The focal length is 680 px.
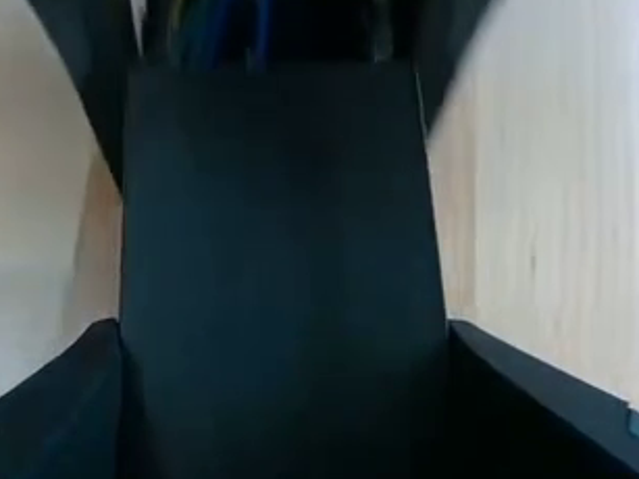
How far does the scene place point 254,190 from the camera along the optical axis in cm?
10.4

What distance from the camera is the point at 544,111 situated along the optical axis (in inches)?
6.95

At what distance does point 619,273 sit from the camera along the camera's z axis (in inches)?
6.52

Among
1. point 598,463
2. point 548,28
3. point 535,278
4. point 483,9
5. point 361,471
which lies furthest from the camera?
point 548,28

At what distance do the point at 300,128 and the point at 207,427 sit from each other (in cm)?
4.8

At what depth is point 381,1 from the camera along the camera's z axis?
129 mm

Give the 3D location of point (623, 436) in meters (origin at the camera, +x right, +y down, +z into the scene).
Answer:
(0.031, 0.020, 0.073)

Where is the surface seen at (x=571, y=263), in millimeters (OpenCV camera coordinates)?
(58, 6, 165)

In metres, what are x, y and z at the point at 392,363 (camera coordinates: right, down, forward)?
(0.010, 0.017, 0.097)

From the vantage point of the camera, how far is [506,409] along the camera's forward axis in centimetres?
8.6

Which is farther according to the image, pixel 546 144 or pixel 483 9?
pixel 546 144

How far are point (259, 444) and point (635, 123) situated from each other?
0.136 m

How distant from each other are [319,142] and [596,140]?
0.097m

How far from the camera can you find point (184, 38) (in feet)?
0.397

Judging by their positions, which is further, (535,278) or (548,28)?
(548,28)

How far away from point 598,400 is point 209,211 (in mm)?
57

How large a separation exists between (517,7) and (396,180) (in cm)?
10.1

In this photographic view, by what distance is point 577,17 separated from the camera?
0.611 ft

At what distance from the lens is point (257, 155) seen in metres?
0.106

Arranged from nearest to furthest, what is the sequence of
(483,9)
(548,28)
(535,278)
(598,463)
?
(598,463)
(483,9)
(535,278)
(548,28)

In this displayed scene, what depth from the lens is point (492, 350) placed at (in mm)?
96

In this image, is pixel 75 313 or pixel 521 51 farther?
pixel 521 51
